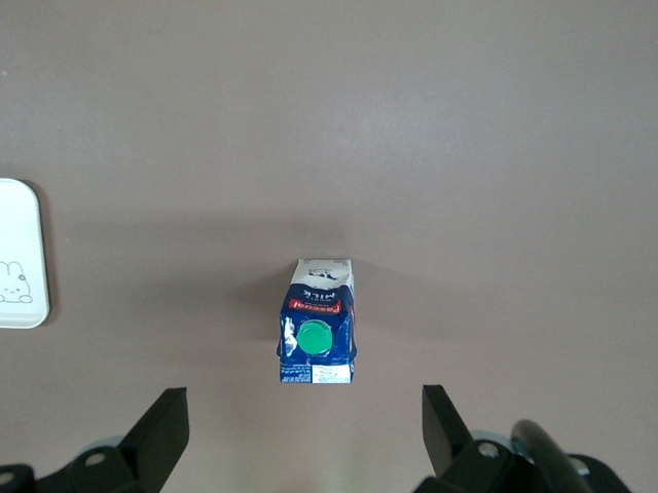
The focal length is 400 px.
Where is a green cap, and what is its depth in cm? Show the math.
Pixel: (314, 338)
Edge pixels: (297, 337), (331, 337)
Apparent size = 331 - 297 = 34 px
Actual size ≈ 3.3 cm
Distance from the camera = focal length · actual size / apparent size = 400 · 3.3 / 34 = 38.8 cm
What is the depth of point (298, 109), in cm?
53.3
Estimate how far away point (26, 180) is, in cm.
55.5
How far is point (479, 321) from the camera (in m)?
0.587
